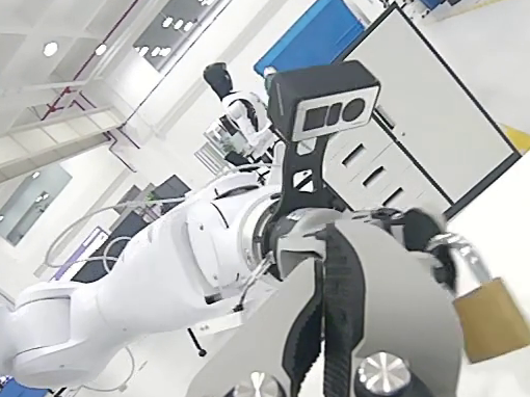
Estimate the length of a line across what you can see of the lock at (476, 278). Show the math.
True span ≈ 5.9 cm
Edge pixels: (462, 237), (504, 353)
Apparent span = √((504 - 462)² + (353 - 237)²) = 123 px
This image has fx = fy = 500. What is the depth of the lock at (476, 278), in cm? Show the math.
Distance from the camera = focal length · true span / apparent span = 500 · 5.9 / 123 = 24.0 cm
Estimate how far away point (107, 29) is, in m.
5.94
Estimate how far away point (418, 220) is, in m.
0.28
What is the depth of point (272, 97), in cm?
30.5
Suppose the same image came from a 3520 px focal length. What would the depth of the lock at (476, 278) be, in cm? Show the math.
Distance from the camera = focal length · true span / apparent span = 3520 · 5.9 / 123 = 168.8 cm
